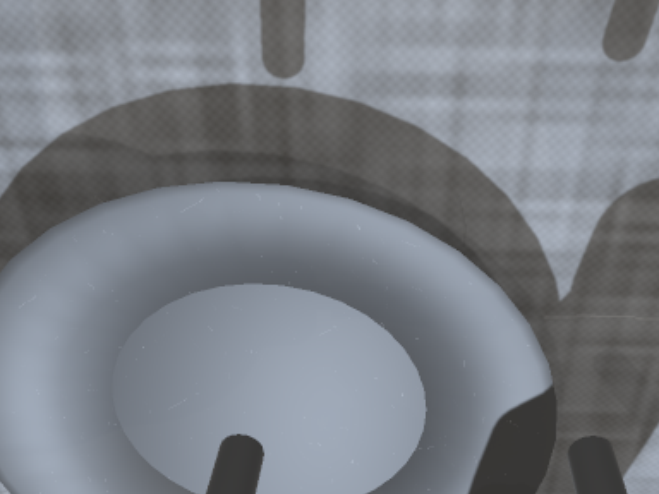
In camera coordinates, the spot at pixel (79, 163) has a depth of 184 mm.
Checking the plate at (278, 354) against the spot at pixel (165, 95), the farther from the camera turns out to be the plate at (278, 354).
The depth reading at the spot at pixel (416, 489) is 227 mm.
